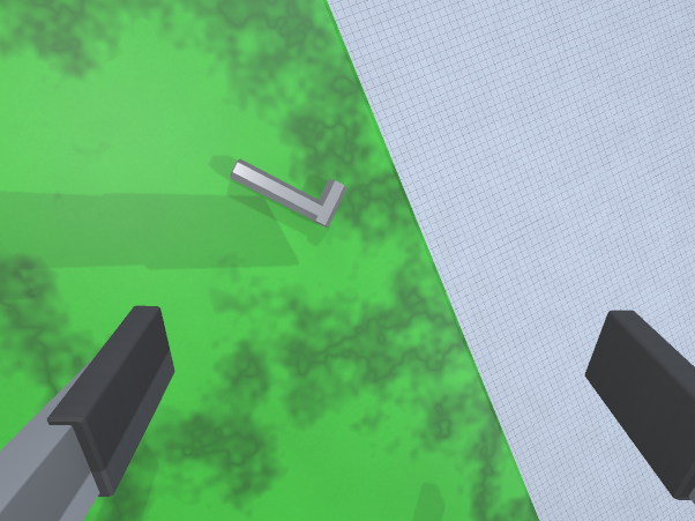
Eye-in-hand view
<question>Work out how far the point at [623, 112] is from the camera's viewpoint. I need it in cm. Answer in JSON.</question>
<answer>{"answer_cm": 126}</answer>
<question>Which is closer to the camera if you compare the hex key near [290, 193] and the point at [423, 28]? Answer in JSON.</question>
<answer>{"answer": "hex key near [290, 193]"}</answer>
<question>Say the depth of the point at [305, 239]. I need it in cm. Answer in JSON.</question>
<answer>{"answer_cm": 13}</answer>
<question>From the camera, how far is the point at [84, 54]? I need it in cm. Answer in JSON.</question>
<answer>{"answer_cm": 12}</answer>
<question>How far back from the lens is the point at [372, 73]? I need it in cm. Answer in JSON.</question>
<answer>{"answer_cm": 108}</answer>
<question>Distance of the point at [121, 80] from the lens? I need it in cm. Answer in JSON.</question>
<answer>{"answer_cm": 12}</answer>
<question>From the camera, how far is the point at [247, 443]? I need it in cm. Answer in JSON.</question>
<answer>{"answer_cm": 13}</answer>
<question>distance from the hex key near [290, 193] to the point at [121, 80]? I need it in cm. Answer in JSON.</question>
<answer>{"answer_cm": 6}</answer>
